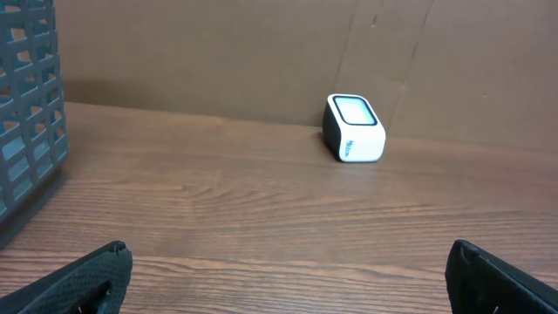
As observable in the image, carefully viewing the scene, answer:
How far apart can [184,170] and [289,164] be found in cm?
16.8

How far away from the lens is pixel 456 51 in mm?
573

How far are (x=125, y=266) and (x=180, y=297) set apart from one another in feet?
0.624

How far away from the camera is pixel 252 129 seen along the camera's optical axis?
22.87 inches

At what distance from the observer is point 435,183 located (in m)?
0.491

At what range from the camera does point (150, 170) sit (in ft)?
1.348

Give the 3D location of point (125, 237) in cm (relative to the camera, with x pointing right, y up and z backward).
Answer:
(-16.6, -8.5, -30.2)

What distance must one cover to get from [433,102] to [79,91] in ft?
2.526

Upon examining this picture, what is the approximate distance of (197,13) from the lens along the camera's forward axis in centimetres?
52.7

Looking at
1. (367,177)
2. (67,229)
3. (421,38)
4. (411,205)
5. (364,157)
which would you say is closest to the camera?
(67,229)

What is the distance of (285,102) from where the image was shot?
617 mm

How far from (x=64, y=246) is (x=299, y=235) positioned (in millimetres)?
248

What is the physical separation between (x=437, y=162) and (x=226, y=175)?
419 millimetres

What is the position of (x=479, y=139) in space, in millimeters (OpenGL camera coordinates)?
(482, 44, -679)

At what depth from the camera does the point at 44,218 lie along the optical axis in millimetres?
309

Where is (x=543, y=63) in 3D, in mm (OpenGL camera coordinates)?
(555, 201, -593)

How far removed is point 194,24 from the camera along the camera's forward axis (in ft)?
1.763

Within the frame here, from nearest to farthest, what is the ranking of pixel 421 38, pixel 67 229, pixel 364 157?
pixel 67 229 < pixel 364 157 < pixel 421 38

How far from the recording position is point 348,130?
0.489 metres

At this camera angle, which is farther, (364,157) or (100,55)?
(100,55)

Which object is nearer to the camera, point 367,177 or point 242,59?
point 367,177

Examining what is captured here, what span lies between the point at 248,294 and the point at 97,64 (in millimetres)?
560

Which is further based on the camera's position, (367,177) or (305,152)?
(305,152)
